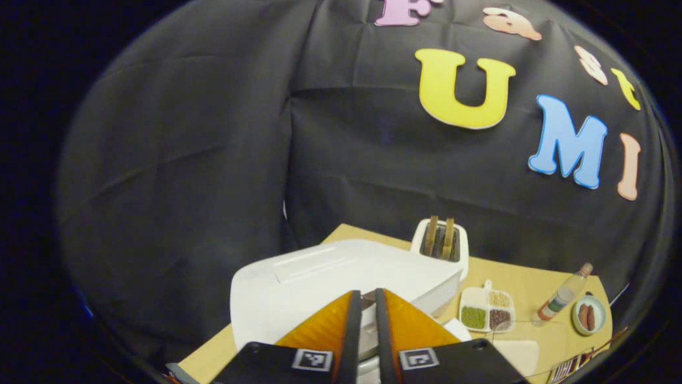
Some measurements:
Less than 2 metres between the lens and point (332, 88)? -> yes
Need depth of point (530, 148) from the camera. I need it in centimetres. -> roughly 46.1 centimetres
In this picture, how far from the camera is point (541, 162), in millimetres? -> roughly 446 millimetres
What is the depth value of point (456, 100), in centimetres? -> roughly 54.6 centimetres
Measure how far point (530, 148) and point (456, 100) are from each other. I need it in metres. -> roughly 0.311 metres
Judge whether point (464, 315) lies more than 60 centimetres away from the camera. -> no
